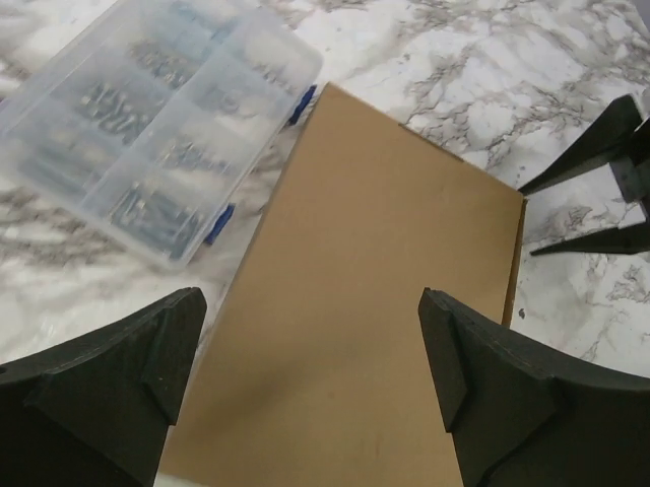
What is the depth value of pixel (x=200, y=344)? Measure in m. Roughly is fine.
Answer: About 0.27 meters.
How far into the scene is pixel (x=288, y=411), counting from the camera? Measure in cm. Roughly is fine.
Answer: About 22 centimeters.
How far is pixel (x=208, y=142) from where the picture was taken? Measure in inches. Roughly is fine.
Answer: About 12 inches.
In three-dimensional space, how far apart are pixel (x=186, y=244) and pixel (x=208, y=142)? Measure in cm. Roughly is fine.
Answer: About 8 centimeters.
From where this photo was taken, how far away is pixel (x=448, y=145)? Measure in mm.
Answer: About 391 millimeters.
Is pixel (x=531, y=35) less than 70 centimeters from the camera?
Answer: Yes.
